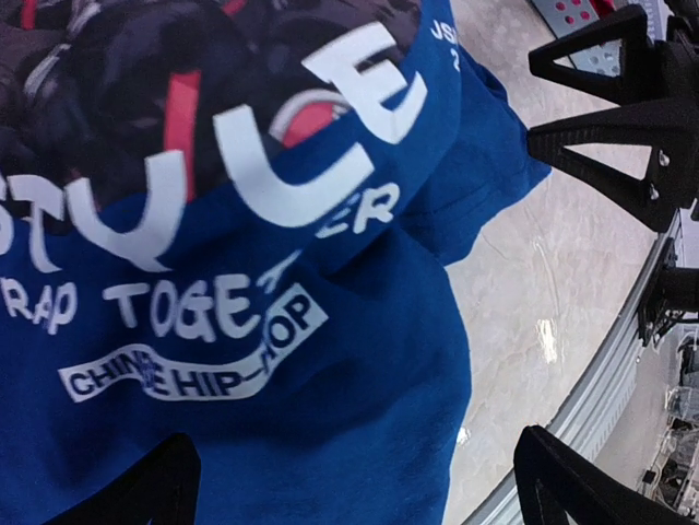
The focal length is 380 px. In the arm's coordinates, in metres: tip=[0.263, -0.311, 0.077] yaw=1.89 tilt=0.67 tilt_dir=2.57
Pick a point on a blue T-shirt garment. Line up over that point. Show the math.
Blue T-shirt garment: at (246, 186)
Where the gripper would land: (308, 421)
Gap right in the image ≈ -0.025 m
Gap up in the image ≈ 0.067 m
Image right, in the arm's axes = (cos(yaw), sin(yaw)) = (cos(1.89), sin(1.89)) = (-0.314, 0.949)
Image up, in the arm's axes = (-sin(yaw), cos(yaw)) = (-0.949, -0.314)
Move = gap right * image right + gap up * image up = -0.025 * (-0.314, 0.949) + 0.067 * (-0.949, -0.314) = (-0.056, -0.045) m
Goal = tip + move = (0.263, -0.311) + (-0.056, -0.045) = (0.207, -0.356) m
Length of the move = sqrt((-0.056)^2 + (-0.045)^2) = 0.072 m
Lined up to begin with (within 0.02 m)? 0.072 >= 0.02, so no
